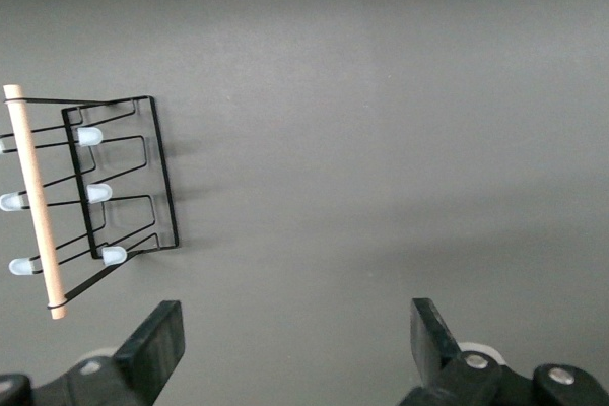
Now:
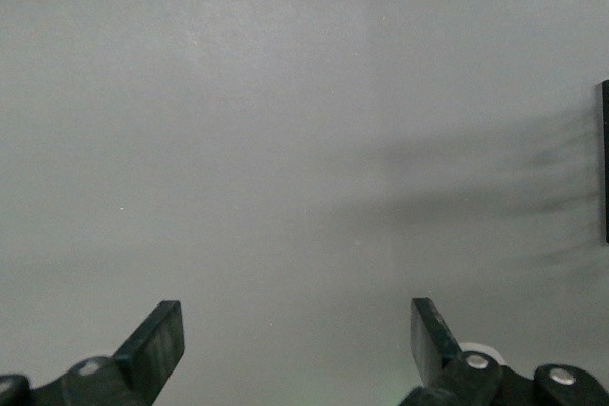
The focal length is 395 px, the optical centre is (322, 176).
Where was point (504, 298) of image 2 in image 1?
[511, 330]
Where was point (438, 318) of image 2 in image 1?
on the gripper
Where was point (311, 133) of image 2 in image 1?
[327, 175]
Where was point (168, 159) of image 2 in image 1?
[200, 199]
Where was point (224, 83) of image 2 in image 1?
[252, 132]
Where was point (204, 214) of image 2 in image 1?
[230, 249]
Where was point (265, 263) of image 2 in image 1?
[285, 296]
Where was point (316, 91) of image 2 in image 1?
[332, 138]
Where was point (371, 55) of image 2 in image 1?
[380, 107]
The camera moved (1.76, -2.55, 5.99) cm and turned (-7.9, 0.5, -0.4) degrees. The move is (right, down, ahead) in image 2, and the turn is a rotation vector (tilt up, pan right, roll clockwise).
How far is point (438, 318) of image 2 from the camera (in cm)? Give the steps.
Match in image 1: it moves with the camera, so can't triangulate
Depth ≈ 13.3 cm
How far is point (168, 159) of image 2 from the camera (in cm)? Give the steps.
Match in image 1: (200, 199)
Lens distortion: small
With the camera's turn undone = (200, 199) rotated by (7.9, -0.5, 0.4) degrees = (196, 144)
Shift in x = 196 − 168 = 28 px
Pixels from centre = 196 − 322 = -126 px
Depth = (focal length × move right − pixels from centre × move ahead) ÷ shift = (395 × 1.76 − (-126) × 5.99) ÷ 28 = (695.2 − (-754.74)) ÷ 28 = 1449.94 ÷ 28 = 51.8 cm
